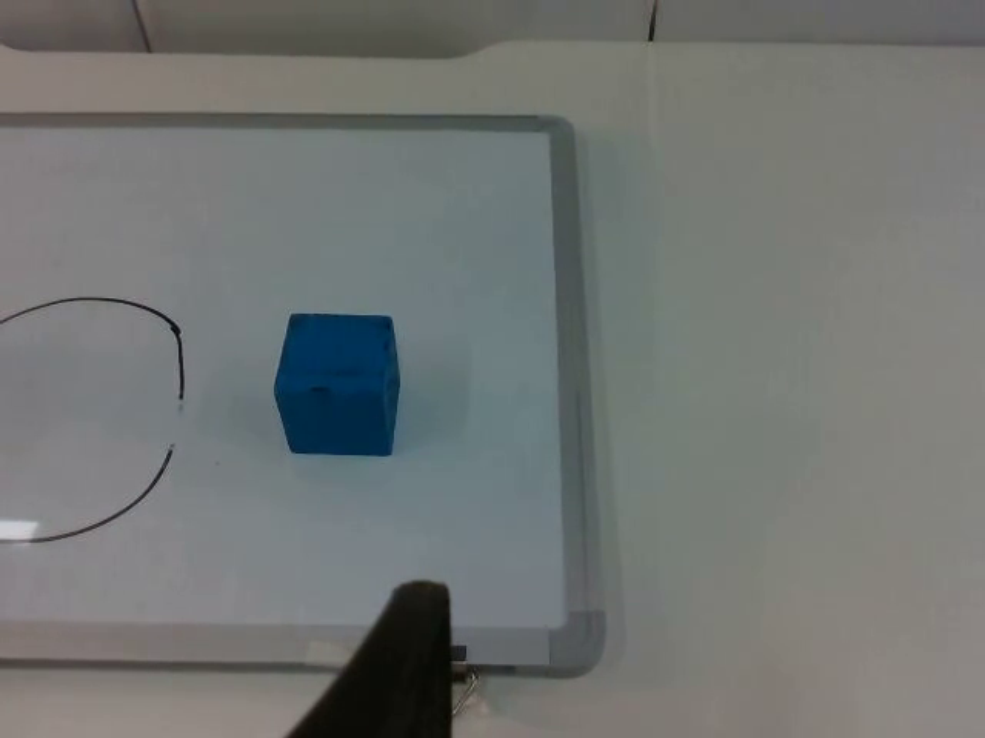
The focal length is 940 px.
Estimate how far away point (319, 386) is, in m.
0.42
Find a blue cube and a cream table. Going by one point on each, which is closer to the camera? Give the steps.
Blue cube: pixel (339, 385), depth ≈ 42.0 cm
Cream table: pixel (770, 385), depth ≈ 49.0 cm
Depths: 42.0 < 49.0
Answer: blue cube
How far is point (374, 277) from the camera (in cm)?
54.0
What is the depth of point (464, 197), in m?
0.58
